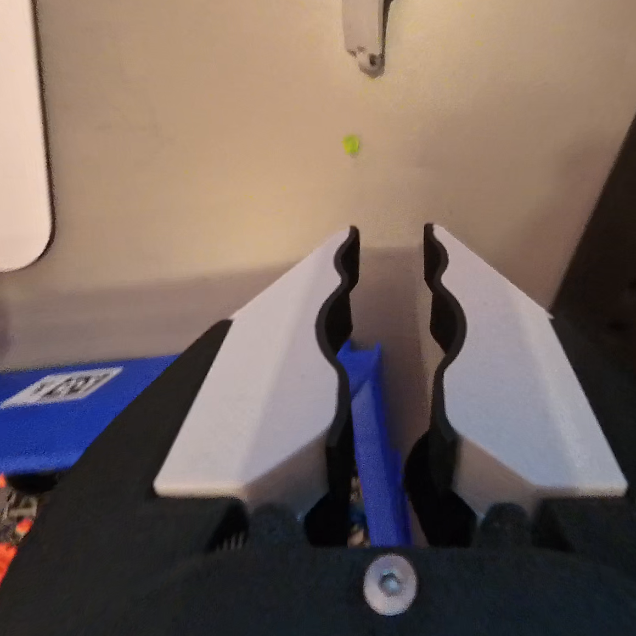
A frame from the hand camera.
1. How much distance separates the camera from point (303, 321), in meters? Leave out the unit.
0.10
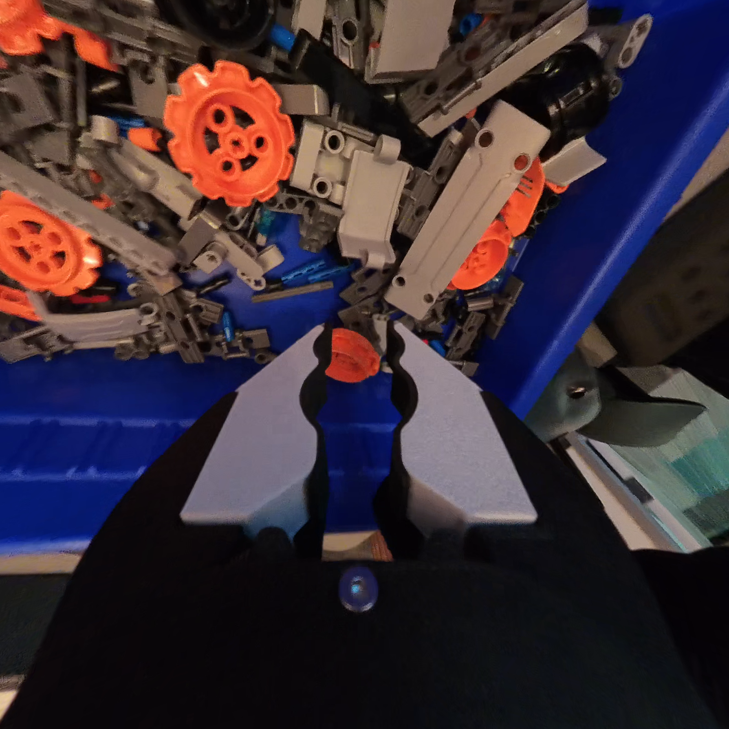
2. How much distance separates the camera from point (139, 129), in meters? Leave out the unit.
0.12
